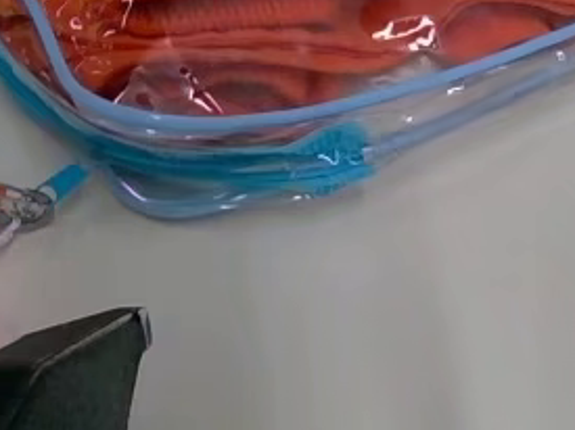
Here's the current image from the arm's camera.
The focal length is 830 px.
Q: the depth at the spot at (475, 205) in centimeters? Use a full sentence.
A: Relative to the camera, the spot at (475, 205) sits at a depth of 24.3 cm.
Q: The spot at (544, 32) is how far from the camera in centimeters? Use a full sentence.
A: The spot at (544, 32) has a depth from the camera of 25.7 cm.
Q: From the viewpoint of this shot, is the spot at (306, 249) under 40 cm away?
A: Yes.
Q: Compare the depth of the spot at (500, 197) and the spot at (208, 120); which is closer to the camera? Use a full sentence.
A: The nearer to the camera, of the spot at (500, 197) and the spot at (208, 120), is the spot at (208, 120).
Q: What is the distance between the camera and the spot at (197, 107) in centimeters? Use a full sentence.
A: The estimated depth of the spot at (197, 107) from the camera is 22.5 cm.
Q: Is the spot at (57, 157) more than 50 cm from where the picture was taken?
A: No.
Q: What distance separates the spot at (197, 107) from the spot at (475, 205) in centimeters? Use a full sentence.
A: The straight-line distance between the spot at (197, 107) and the spot at (475, 205) is 8.5 cm.
